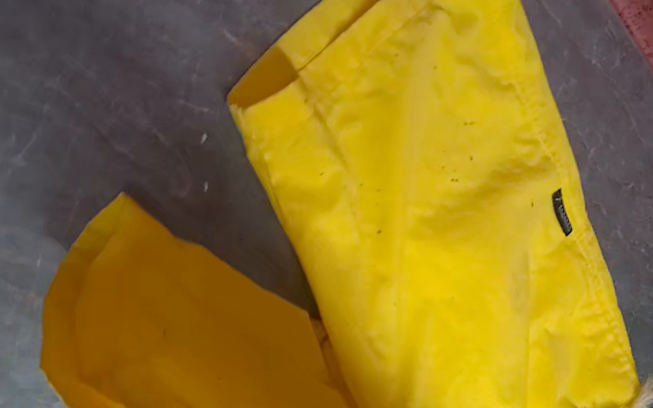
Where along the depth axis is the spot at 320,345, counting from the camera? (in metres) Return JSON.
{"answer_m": 0.356}

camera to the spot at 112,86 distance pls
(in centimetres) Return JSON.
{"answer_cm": 30.1}

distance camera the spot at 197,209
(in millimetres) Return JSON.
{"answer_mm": 324}

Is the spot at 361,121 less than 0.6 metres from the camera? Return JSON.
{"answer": true}

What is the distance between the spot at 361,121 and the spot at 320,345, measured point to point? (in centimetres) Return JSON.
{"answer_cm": 15.1}

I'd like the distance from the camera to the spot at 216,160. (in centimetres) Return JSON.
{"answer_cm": 33.3}

